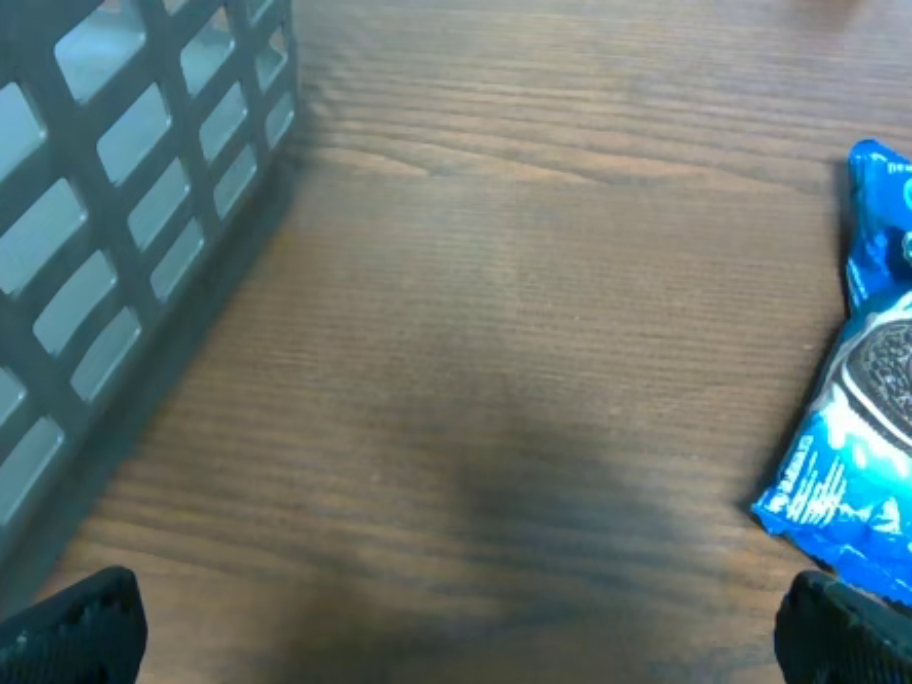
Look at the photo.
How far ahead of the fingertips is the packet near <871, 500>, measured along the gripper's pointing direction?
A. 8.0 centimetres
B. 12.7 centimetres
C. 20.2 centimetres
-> A
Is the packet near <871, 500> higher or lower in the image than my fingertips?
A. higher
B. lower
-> A
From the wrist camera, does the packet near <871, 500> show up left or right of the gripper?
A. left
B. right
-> B
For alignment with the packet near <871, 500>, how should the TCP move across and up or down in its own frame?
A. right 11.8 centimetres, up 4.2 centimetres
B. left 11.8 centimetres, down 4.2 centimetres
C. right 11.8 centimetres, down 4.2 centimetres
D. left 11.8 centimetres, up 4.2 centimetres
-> C
